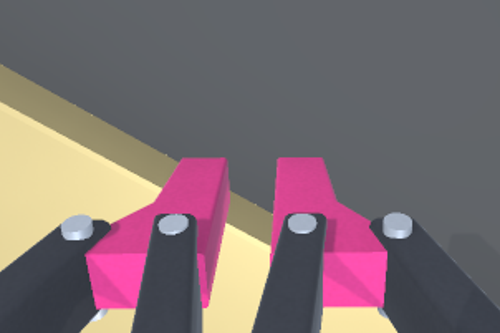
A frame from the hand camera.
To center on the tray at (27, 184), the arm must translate left.
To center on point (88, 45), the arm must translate left.
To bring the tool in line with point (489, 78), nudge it right.
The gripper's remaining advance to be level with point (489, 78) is seven centimetres.
